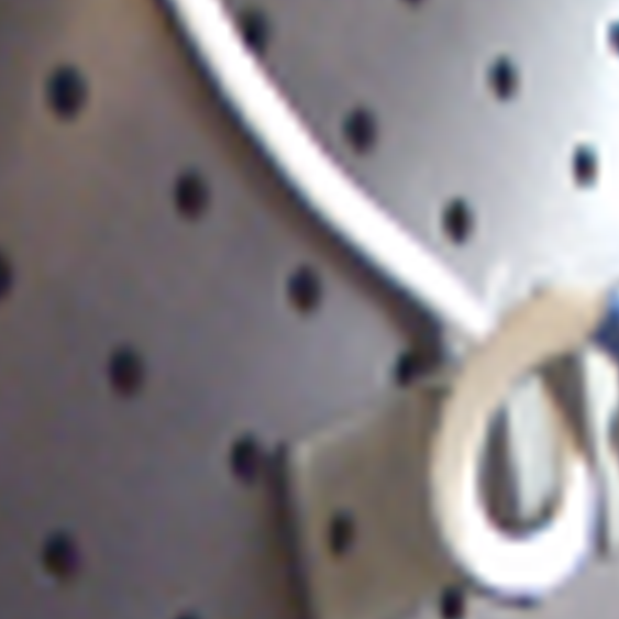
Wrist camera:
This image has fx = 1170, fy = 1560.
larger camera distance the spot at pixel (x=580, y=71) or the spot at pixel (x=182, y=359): spot at pixel (x=580, y=71)
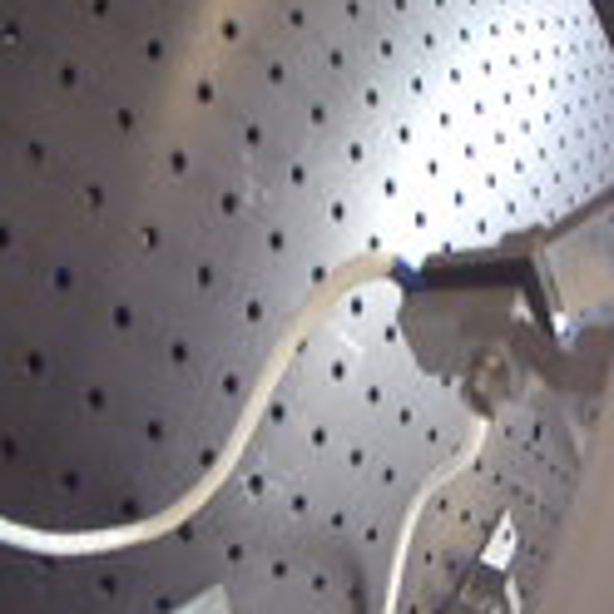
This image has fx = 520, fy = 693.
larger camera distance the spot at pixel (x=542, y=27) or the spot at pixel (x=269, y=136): spot at pixel (x=542, y=27)
